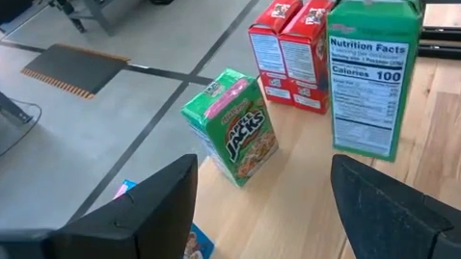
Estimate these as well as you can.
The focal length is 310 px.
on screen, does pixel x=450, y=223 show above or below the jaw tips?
Below
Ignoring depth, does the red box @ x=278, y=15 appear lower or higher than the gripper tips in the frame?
Higher
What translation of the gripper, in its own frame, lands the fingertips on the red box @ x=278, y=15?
Right: 3.3 cm, then up: 4.0 cm, then forward: 28.4 cm
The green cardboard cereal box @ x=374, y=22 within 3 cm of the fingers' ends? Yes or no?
No
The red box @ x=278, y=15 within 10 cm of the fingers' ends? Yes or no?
No
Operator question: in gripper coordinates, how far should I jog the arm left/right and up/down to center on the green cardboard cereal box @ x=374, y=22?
Right: 4.7 cm, then up: 4.7 cm
